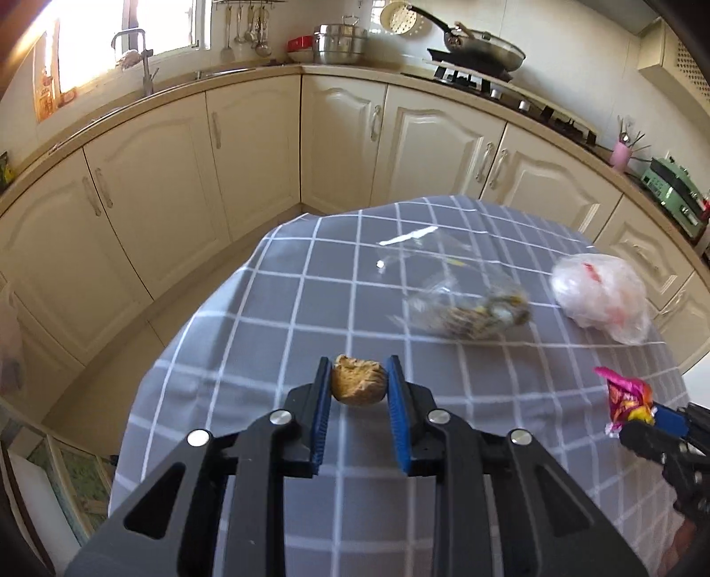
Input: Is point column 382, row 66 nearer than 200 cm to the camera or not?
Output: yep
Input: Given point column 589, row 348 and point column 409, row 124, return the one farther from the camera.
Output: That's point column 409, row 124.
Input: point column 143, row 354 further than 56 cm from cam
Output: yep
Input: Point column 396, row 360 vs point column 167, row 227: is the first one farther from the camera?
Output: nope
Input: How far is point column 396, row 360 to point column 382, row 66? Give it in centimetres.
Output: approx 157.3 cm
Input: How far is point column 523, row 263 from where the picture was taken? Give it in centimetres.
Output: 21.6 cm.
